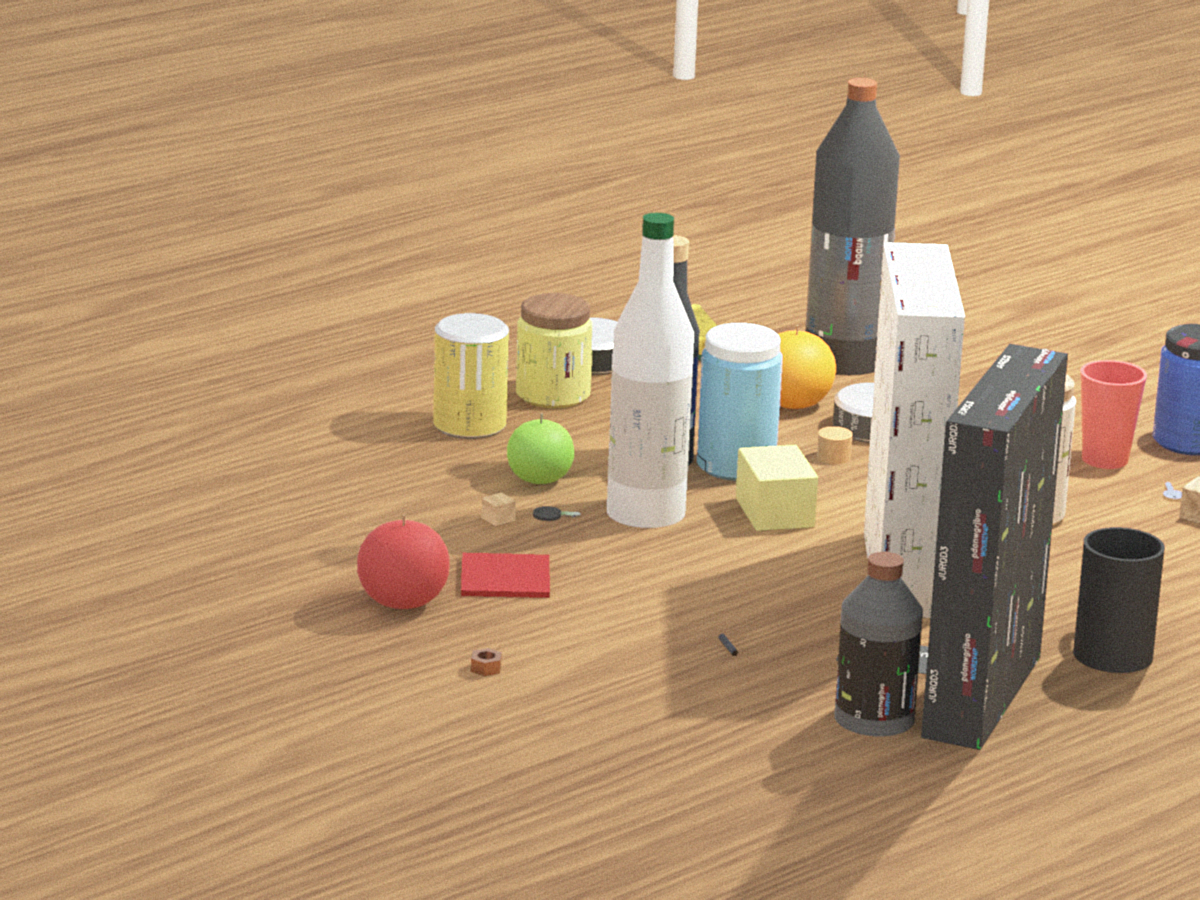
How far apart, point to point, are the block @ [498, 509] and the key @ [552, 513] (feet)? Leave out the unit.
0.2
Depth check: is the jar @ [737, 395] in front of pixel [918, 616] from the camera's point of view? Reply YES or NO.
NO
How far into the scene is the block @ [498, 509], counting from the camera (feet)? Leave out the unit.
11.3
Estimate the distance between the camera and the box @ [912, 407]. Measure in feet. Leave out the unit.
10.5
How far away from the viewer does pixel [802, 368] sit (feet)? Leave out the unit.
12.1
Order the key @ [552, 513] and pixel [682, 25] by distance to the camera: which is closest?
key @ [552, 513]
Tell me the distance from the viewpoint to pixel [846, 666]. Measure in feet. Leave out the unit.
10.0
